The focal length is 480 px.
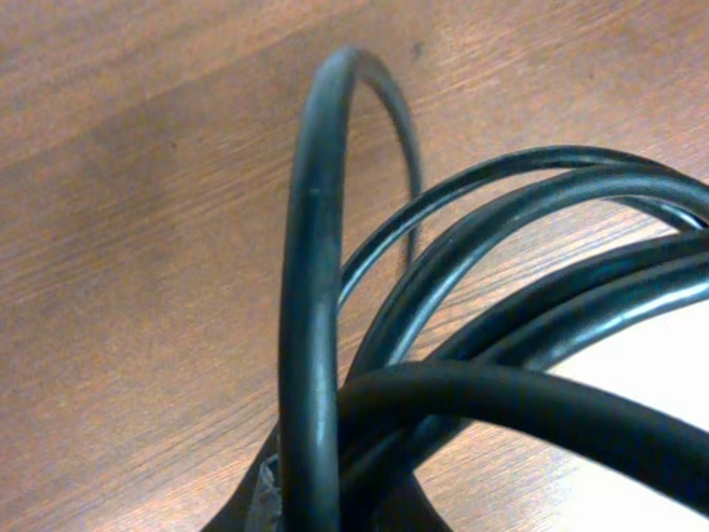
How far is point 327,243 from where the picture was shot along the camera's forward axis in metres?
0.066

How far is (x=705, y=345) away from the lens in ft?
1.286

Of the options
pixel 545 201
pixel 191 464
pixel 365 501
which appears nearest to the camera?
pixel 365 501

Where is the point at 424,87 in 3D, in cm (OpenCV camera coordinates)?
(5.5, -14.1, 38.2)

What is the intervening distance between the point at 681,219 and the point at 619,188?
25 mm

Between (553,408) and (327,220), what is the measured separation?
0.129ft

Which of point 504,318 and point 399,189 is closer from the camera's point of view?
point 504,318

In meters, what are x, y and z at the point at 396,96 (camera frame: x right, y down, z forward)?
(0.033, -0.132, 0.376)

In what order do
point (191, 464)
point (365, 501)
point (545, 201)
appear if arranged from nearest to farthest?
point (365, 501)
point (545, 201)
point (191, 464)

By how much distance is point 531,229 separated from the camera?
1.265 feet

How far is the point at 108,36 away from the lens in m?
0.368

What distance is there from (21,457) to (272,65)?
1.176 ft

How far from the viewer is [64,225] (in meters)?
0.362

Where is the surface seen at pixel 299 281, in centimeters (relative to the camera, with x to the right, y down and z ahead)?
(-0.8, 0.2, 6.5)

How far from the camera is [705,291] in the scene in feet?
0.249

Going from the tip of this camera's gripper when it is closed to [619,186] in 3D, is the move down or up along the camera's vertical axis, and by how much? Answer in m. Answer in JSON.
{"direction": "up", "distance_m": 0.051}

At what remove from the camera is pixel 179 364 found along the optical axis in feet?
1.195

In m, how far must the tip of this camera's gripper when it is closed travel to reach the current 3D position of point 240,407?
0.294

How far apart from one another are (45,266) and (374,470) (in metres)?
0.378

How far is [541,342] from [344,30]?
36.6 cm

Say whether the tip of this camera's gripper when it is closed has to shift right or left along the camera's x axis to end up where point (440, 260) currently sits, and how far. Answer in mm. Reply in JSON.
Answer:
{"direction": "right", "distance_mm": 20}

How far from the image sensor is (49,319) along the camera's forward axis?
0.359 m

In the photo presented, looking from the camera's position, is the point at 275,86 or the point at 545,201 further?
the point at 275,86

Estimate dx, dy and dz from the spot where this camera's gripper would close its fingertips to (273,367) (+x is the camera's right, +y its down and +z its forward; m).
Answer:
(-0.059, 0.044, 0.274)

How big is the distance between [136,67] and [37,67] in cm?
7.7

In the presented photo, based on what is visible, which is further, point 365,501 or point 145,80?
point 145,80

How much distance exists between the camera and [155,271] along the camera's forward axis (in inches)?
14.38
